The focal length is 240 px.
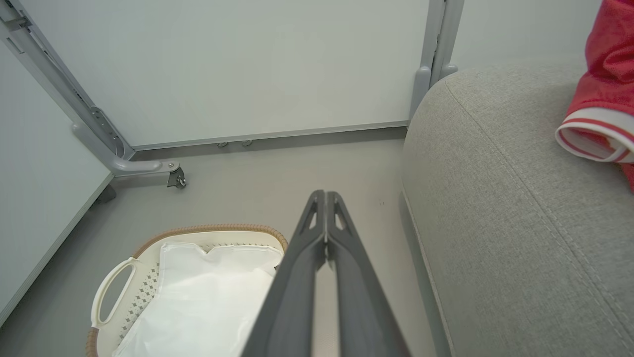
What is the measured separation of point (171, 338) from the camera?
15.67 inches

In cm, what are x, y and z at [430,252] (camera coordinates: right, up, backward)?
(17.4, -11.5, -36.8)

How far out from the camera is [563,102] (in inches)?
10.05

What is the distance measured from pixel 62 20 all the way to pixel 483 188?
940 mm

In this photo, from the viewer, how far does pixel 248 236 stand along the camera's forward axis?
1.495 ft

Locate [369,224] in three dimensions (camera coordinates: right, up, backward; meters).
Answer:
(0.128, -0.115, -0.587)

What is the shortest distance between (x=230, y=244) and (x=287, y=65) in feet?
1.51

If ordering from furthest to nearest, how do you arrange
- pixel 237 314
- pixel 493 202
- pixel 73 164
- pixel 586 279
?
1. pixel 73 164
2. pixel 237 314
3. pixel 493 202
4. pixel 586 279

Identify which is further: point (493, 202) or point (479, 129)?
point (479, 129)

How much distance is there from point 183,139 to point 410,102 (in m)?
0.73

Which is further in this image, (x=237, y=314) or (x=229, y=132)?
(x=229, y=132)

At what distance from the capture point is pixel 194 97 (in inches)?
27.52

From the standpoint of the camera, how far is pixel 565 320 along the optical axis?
0.16 metres

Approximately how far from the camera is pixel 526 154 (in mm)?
234

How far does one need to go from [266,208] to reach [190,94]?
1.298 ft

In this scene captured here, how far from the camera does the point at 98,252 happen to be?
2.065ft

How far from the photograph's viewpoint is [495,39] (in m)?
0.58

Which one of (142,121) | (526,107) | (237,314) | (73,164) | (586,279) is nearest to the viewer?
(586,279)

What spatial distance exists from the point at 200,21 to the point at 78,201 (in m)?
0.57

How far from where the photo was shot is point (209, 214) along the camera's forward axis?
673 millimetres

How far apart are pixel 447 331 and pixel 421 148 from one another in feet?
0.86

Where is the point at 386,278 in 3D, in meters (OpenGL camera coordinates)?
(0.142, -0.208, -0.492)

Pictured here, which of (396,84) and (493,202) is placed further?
(396,84)
